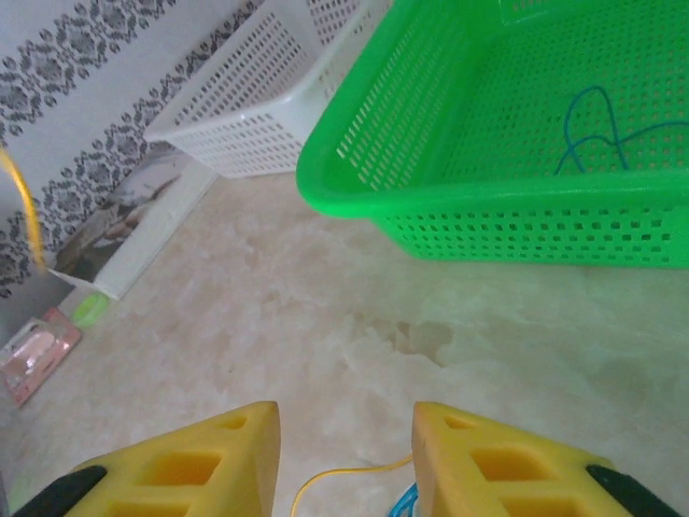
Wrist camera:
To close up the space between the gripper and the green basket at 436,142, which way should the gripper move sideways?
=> right
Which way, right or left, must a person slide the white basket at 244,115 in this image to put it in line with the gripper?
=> right
